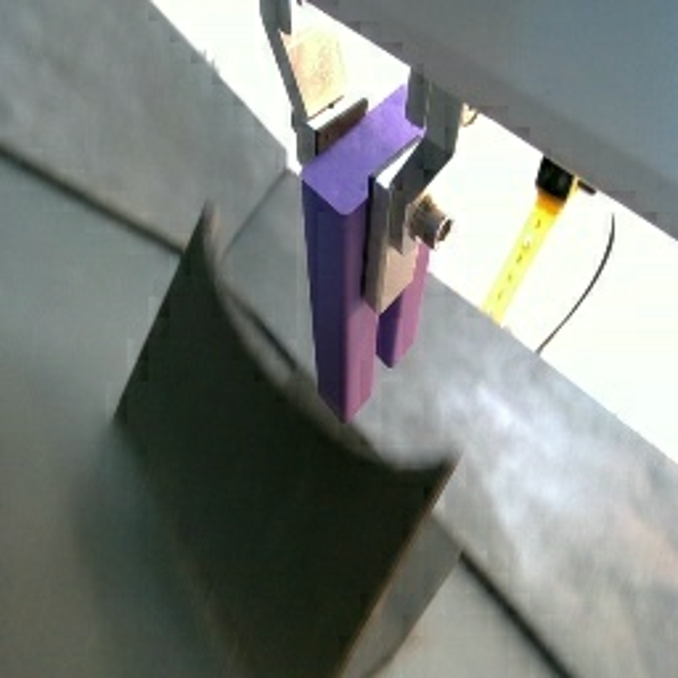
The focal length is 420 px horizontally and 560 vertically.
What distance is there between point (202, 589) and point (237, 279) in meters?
0.376

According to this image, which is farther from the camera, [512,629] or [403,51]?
[512,629]

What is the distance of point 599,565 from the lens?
0.300 meters

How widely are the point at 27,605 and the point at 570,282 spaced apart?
644 millimetres

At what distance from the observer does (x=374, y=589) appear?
0.107 meters

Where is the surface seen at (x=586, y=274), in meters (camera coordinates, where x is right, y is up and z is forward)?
(0.358, 0.071, 0.577)

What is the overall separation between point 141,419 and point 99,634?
0.240 ft

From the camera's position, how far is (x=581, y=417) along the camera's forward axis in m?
0.376

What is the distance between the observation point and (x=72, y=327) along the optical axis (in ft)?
0.657

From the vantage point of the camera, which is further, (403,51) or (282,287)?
(282,287)

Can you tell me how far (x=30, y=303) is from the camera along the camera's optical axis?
192 mm

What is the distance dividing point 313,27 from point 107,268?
0.229 meters

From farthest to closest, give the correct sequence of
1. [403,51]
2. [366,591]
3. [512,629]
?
[512,629] → [366,591] → [403,51]

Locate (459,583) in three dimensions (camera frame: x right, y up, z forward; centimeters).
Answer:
(8.6, -12.1, 27.5)

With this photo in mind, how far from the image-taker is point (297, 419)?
4.98 inches

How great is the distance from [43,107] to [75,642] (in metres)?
0.361

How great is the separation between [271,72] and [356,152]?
83.6 cm

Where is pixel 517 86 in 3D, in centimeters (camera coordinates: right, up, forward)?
(3.2, 3.3, 7.0)

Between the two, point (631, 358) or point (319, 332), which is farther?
point (631, 358)

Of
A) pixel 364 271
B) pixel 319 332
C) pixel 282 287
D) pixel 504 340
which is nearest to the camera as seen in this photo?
pixel 364 271

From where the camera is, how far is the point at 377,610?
108 mm

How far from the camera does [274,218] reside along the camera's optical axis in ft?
1.815

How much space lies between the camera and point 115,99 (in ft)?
1.306
